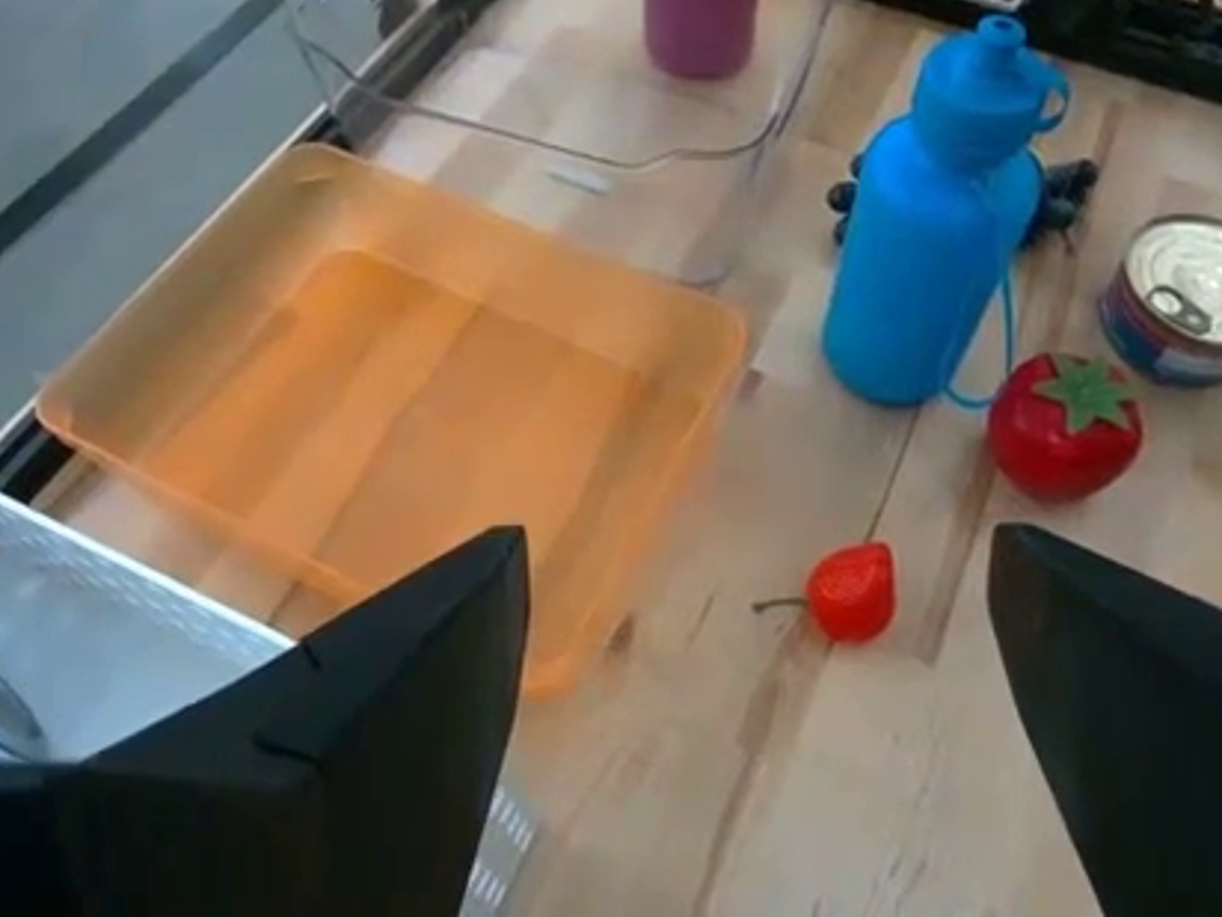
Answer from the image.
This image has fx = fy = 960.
The small red pepper at (x=852, y=580) should sit in the middle of the final image. Adding canvas is not allowed, only trimming: which side, right or left?
Answer: Left.
Would the horizontal pixel coordinate of the centre be smaller than that of the tin at (x=1199, y=292)?
Answer: Yes.
Turn this picture upside down. Is the red tomato at (x=1063, y=416) then on the left or right of the small red pepper at (x=852, y=580)?
Answer: Left.
For someone facing the lens head-on, which arm, left or right, would have to reach across their body to touch the tin at (x=1199, y=292)?
Answer: Right.
